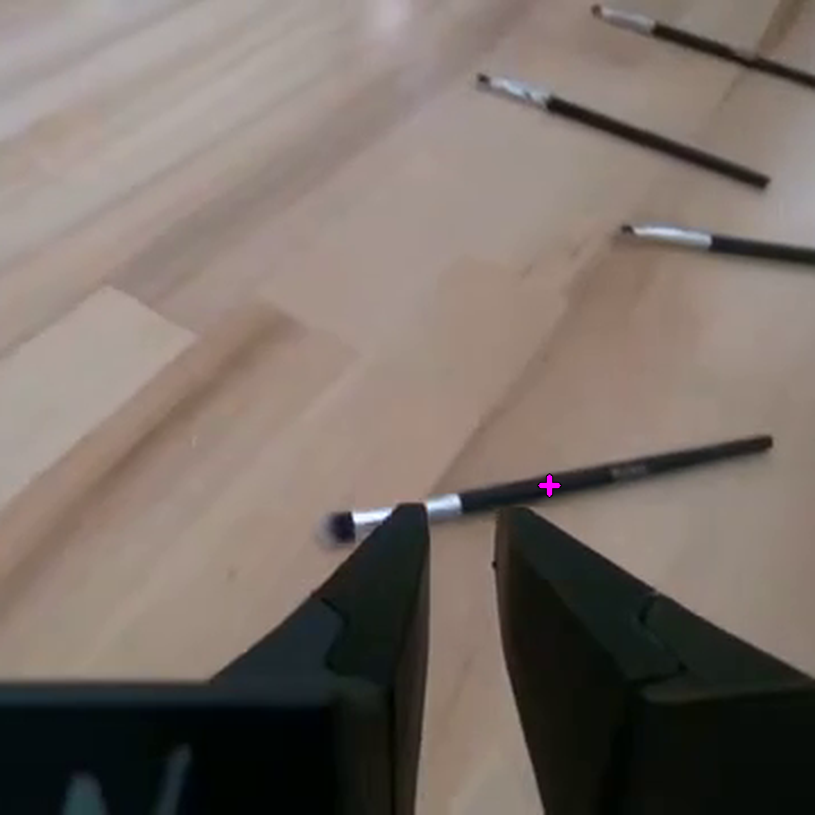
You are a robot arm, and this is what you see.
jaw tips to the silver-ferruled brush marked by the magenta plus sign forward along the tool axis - 9.5 cm
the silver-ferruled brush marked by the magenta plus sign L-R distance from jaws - 3.3 cm to the right
